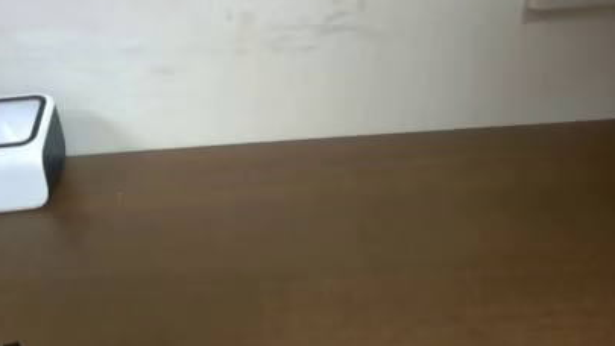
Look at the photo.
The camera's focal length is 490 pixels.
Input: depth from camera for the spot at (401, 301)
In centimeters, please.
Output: About 36.4 centimeters.
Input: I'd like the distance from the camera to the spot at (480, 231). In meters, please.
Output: Depth: 0.447 meters.
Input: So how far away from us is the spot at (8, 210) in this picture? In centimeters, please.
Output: About 48.1 centimeters.
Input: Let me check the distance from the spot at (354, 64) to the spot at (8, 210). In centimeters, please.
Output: ~41.8 centimeters
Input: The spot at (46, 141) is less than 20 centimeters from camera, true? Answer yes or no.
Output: No
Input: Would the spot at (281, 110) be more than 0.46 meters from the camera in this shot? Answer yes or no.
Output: Yes
